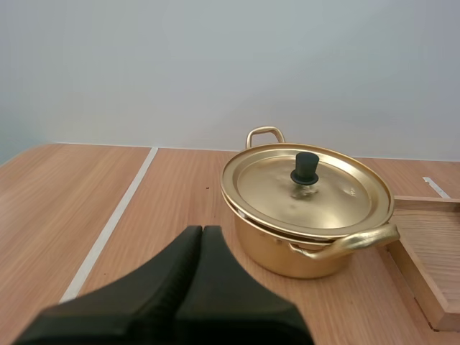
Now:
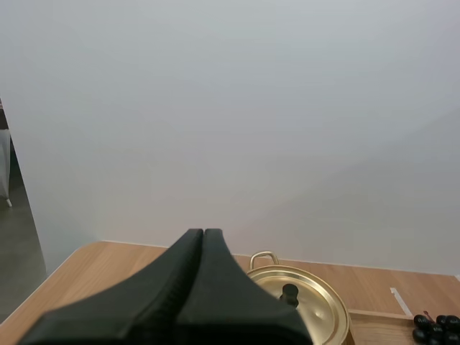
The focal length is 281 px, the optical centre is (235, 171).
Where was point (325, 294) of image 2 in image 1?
[353, 170]
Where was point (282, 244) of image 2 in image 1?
[286, 133]
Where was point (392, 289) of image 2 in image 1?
[425, 178]
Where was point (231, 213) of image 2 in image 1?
[219, 92]
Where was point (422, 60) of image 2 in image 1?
out of view
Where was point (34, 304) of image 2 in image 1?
out of view
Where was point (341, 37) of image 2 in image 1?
out of view
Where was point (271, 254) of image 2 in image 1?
[274, 130]
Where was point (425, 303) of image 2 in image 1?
out of view
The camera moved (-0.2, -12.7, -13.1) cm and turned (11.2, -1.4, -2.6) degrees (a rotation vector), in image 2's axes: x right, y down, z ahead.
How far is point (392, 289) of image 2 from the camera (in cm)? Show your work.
In image 1: (425, 178)
Lens distortion: small
Corrected for the turn = (425, 178) rotated by (-11.2, 1.4, 2.6) degrees = (439, 244)
Shift in x = 439 - 392 = 47 px
Pixels from centre = 439 - 235 = 204 px
Depth = (focal length · move right - pixels from centre · move ahead) / shift = (281 · (-0.2) - 204 · (-13.1)) / 47 = (-56.2 - (-2672.4)) / 47 = 2616.2 / 47 = 55.7 cm
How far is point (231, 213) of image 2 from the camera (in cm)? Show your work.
In image 1: (219, 92)
Lens distortion: small
Corrected for the turn = (219, 92) rotated by (-11.2, 1.4, 2.6) degrees = (229, 148)
Shift in y = 148 - 213 = -65 px
Pixels from centre = 148 - 171 = -23 px
Depth = (focal length · move down - pixels from centre · move ahead) / shift = (281 · (-12.7) - (-23) · (-13.1)) / (-65) = (-3568.7 - 301.3) / (-65) = -3870 / (-65) = 59.5 cm
